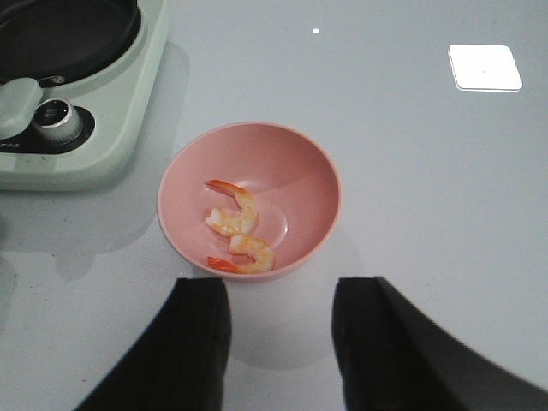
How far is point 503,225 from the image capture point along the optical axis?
35.6 cm

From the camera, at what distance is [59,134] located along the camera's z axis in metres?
0.327

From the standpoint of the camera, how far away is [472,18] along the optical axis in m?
0.505

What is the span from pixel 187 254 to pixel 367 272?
0.477 ft

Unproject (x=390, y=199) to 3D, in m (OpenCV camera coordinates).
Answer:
(0.105, 0.003, 0.372)

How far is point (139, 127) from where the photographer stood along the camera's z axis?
371 millimetres

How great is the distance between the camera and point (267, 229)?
1.142 feet

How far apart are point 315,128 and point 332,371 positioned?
225 mm

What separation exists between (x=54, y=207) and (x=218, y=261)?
168 mm

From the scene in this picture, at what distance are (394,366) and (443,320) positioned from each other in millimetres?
262

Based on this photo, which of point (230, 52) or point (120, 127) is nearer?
point (120, 127)

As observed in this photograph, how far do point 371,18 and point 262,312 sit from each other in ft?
1.239

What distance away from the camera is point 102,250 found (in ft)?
1.158

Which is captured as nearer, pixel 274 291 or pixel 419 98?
pixel 274 291

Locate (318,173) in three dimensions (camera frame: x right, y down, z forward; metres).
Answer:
(0.037, -0.018, 0.336)

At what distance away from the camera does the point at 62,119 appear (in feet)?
1.065

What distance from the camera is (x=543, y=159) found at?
39.2cm

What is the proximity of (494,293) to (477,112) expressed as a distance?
19.0cm

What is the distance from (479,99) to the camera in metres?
0.435

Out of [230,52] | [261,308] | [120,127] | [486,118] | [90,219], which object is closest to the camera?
[261,308]

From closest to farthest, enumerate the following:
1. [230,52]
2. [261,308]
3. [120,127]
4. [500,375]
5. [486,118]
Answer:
[500,375] < [261,308] < [120,127] < [486,118] < [230,52]

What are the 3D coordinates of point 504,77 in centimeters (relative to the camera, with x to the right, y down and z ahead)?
(24.7, -12.5, 45.1)

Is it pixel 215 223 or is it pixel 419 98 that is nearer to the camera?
pixel 215 223
